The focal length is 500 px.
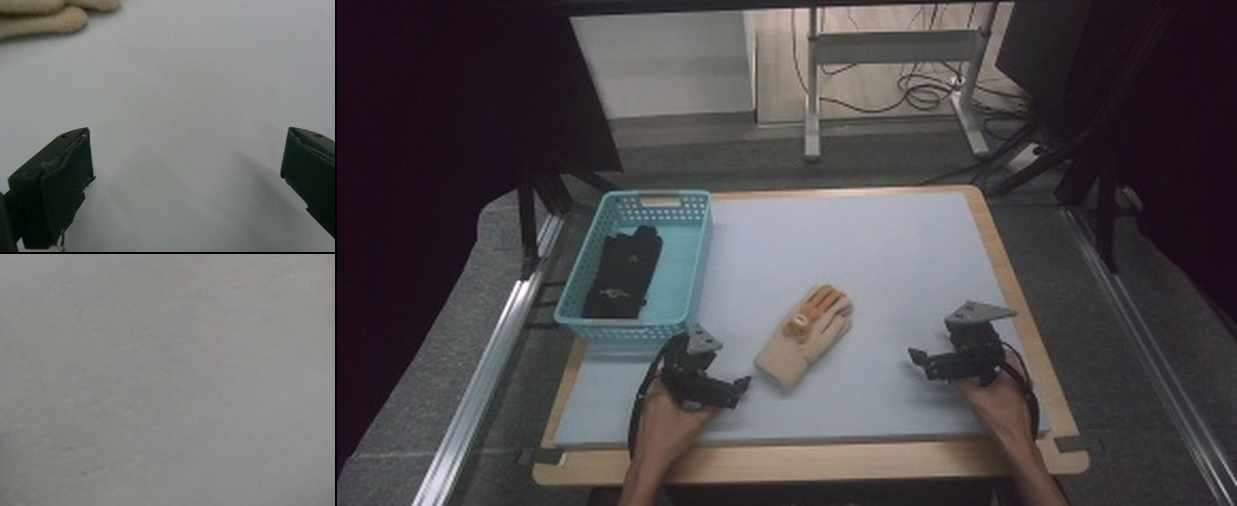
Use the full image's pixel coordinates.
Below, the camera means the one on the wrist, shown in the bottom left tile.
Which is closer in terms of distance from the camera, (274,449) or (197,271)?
(274,449)

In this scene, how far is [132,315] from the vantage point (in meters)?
0.12

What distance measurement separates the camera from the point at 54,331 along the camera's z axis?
11.3 centimetres

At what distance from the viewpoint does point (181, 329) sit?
4.44 inches

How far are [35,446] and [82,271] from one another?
0.145 ft

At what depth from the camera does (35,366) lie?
4.28 inches

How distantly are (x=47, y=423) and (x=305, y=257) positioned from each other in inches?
2.84

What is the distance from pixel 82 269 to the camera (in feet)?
0.40

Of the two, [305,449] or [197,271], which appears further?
[197,271]

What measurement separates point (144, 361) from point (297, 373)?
0.03 metres

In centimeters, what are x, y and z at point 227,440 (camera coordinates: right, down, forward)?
(1.2, 1.2, 10.0)

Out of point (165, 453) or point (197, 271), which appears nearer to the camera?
point (165, 453)

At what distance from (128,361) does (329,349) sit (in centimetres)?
4.4

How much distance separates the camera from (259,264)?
0.12 m

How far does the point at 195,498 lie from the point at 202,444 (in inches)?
0.43

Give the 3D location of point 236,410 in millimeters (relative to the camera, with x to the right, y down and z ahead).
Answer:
(14, 6, 103)

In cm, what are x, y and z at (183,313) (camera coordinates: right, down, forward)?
(0.4, -1.5, 11.5)

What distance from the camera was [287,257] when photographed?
0.12 meters

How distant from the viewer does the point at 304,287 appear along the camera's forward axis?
0.12 metres

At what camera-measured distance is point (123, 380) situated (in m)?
0.11

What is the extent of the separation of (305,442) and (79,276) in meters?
0.06
